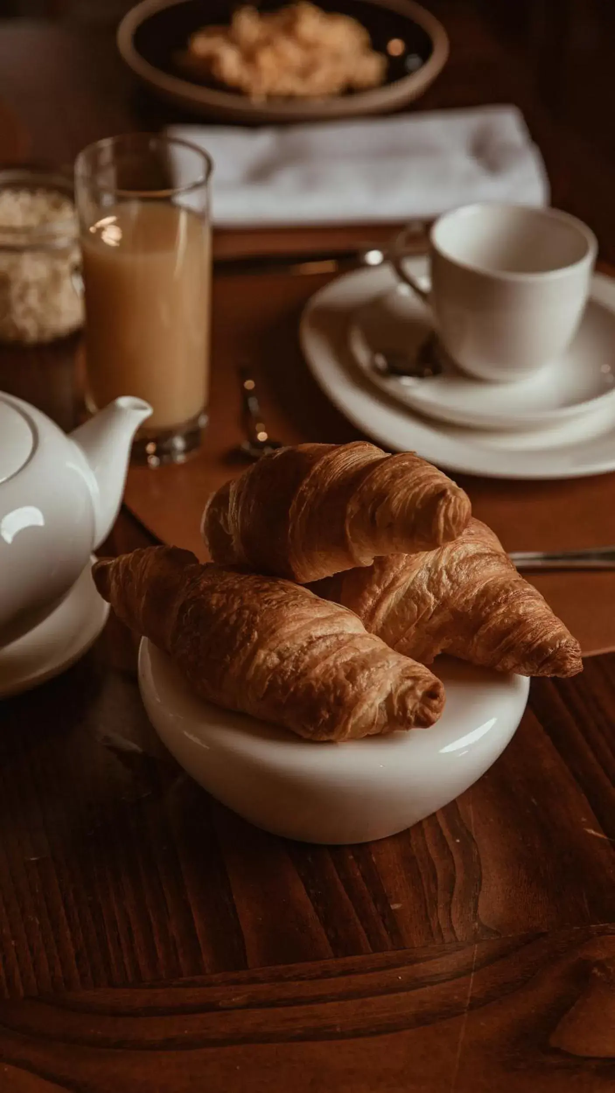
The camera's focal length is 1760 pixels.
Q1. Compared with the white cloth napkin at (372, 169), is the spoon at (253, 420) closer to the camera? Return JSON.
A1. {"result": true}

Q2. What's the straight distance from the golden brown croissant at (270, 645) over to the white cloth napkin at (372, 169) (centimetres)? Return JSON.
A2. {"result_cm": 50.2}

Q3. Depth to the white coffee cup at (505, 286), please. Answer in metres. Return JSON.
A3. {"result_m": 0.763}

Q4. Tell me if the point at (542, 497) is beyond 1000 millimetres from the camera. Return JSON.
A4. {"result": false}

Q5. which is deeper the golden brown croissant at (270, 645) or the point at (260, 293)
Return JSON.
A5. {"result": "point at (260, 293)"}

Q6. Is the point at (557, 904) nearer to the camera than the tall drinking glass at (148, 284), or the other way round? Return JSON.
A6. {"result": "point at (557, 904)"}

